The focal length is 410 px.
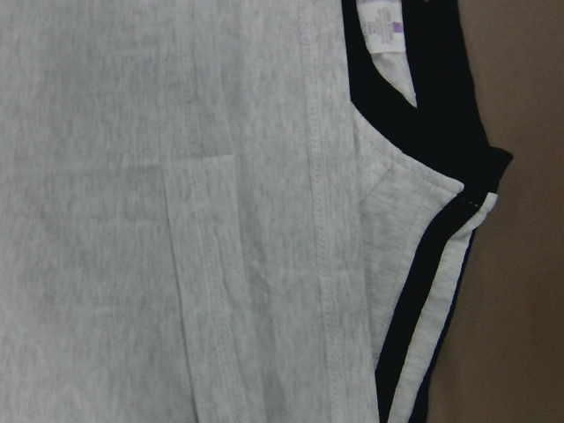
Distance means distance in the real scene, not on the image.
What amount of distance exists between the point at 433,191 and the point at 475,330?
0.223ft

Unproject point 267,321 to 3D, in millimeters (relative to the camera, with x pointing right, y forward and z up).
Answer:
(-7, 190, -52)

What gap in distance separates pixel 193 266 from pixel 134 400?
2.60 inches

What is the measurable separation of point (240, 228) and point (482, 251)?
0.380ft

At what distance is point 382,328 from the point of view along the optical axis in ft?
0.624

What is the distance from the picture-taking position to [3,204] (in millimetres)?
196

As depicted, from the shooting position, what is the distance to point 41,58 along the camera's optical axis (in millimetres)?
203

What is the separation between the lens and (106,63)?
203 mm

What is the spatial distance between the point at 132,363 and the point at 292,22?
18.1 cm

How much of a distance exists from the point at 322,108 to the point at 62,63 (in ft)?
0.433

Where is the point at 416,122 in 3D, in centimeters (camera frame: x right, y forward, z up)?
(6.5, 19.9, 4.3)

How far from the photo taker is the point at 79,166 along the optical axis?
19.8 centimetres

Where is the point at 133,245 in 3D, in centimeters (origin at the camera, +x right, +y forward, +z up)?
(-7.2, 19.5, -1.7)

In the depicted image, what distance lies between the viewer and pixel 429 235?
0.193m

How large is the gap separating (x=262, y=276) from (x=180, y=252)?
1.60 inches

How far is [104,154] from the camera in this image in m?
0.199

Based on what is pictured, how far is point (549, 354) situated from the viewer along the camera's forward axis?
19.0 centimetres

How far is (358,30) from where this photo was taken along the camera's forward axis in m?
0.203
